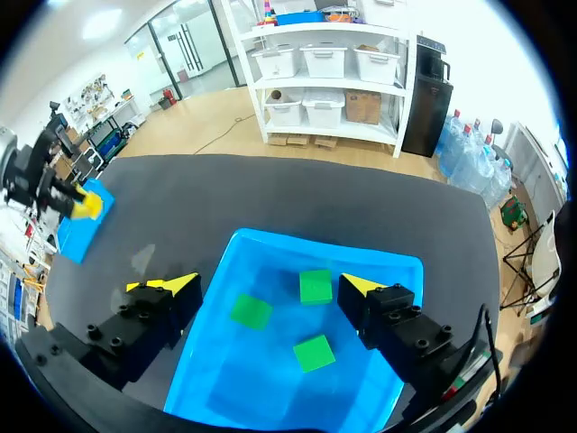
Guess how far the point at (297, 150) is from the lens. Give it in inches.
Approx. 57 in
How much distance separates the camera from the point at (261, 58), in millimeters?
Approx. 985 mm
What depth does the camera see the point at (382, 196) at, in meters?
Approx. 0.24 m
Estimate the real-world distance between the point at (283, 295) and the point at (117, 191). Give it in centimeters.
Approx. 54 cm
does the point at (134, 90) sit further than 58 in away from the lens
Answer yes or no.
Yes
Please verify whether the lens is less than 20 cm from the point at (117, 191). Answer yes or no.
No
